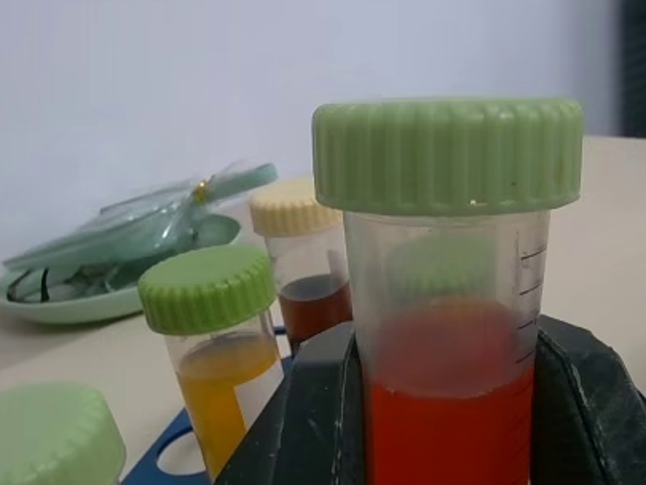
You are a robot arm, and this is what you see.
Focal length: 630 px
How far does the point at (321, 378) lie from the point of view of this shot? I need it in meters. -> 0.080 m from the camera.
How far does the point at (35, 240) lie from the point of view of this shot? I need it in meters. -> 0.592 m from the camera.
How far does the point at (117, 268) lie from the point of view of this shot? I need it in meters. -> 0.485 m from the camera.
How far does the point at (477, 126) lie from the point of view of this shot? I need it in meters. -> 0.067 m from the camera.
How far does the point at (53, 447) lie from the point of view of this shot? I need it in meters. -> 0.096 m from the camera.
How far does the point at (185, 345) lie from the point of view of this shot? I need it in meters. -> 0.155 m from the camera.
